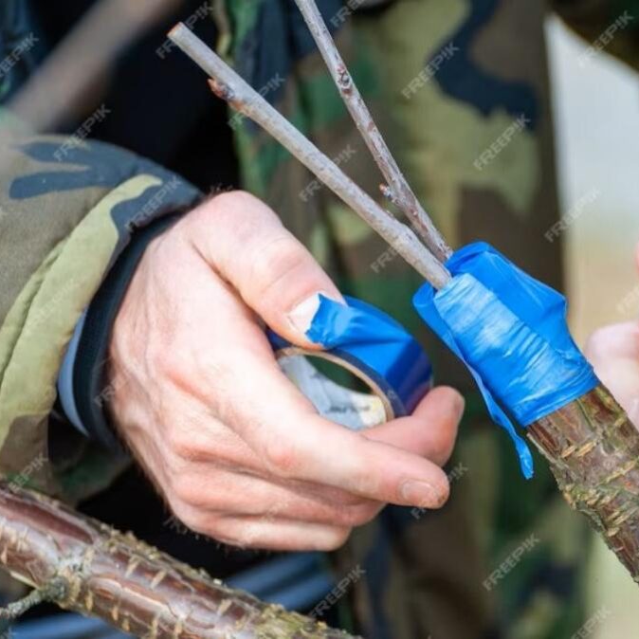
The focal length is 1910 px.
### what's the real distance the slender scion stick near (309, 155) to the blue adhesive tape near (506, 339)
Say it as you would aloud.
eight centimetres

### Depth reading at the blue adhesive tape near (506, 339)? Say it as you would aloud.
fifty-nine centimetres

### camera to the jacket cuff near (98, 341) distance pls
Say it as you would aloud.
sixty-eight centimetres

